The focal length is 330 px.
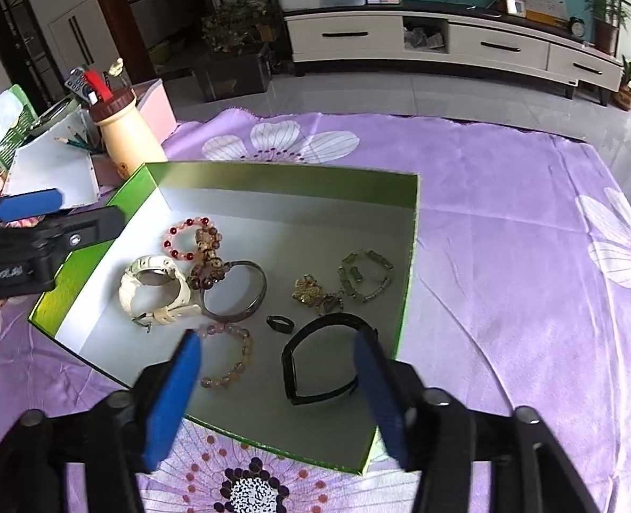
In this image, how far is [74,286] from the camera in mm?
237

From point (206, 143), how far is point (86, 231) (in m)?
0.359

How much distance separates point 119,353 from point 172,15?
3.557 m

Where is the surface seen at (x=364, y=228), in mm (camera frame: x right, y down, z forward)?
(44, -25, 289)

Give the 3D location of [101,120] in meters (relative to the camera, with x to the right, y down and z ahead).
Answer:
(-0.247, -0.161, 0.300)

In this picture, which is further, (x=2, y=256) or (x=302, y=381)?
(x=302, y=381)

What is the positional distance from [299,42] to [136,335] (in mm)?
1701

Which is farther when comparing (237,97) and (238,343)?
(237,97)

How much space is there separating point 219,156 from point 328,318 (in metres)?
0.293

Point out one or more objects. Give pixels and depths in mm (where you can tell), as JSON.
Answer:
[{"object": "pink bead bracelet", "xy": [228, 355]}, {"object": "brown cap", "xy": [112, 106], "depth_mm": 294}, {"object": "green box", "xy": [410, 246]}, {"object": "cloth", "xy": [524, 304], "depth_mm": 233}, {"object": "green chain", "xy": [364, 275]}, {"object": "black band", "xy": [319, 358]}]

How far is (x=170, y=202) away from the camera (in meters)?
0.342

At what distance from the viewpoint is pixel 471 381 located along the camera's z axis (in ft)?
0.669

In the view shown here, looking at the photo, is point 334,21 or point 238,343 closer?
point 238,343

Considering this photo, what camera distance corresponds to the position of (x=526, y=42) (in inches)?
45.94

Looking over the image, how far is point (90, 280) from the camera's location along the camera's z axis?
0.257 meters

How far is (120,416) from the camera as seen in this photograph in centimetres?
6.2

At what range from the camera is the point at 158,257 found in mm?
261

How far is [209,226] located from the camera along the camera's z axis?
0.322 metres
